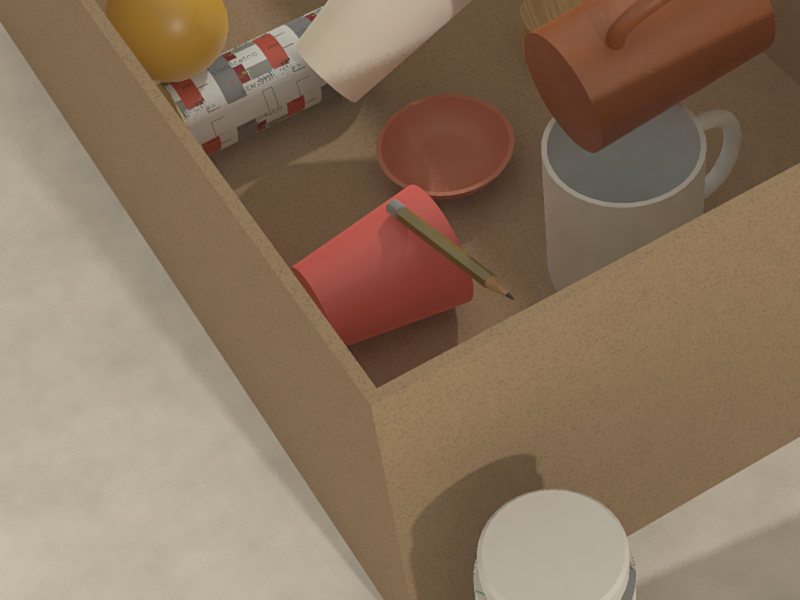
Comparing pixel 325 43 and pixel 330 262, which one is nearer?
pixel 330 262

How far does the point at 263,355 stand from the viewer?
895 mm

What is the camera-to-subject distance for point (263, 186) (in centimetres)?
109.6

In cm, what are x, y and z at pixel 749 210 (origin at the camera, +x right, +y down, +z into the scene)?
(15.1, -3.9, 77.0)

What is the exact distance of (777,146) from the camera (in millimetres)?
1074

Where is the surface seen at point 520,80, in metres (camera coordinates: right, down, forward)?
(0.076, -0.139, 1.130)

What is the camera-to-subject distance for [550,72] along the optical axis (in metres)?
0.94

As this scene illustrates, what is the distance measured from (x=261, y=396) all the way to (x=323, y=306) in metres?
0.06

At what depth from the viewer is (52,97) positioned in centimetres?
115.9

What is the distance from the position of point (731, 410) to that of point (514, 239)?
0.689ft

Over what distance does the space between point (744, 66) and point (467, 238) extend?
217 millimetres

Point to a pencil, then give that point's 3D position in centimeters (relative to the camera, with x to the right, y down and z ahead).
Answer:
[446,247], at (2.4, -2.8, 93.7)

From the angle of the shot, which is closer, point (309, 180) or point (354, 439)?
point (354, 439)

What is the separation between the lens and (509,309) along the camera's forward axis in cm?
101.8

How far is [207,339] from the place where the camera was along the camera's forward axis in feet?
3.38

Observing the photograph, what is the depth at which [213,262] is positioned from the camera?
35.39 inches

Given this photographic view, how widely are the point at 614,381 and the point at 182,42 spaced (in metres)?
0.37

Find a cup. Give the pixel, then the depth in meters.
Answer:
[384,272], 0.964 meters

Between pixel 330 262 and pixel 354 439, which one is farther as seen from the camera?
pixel 330 262
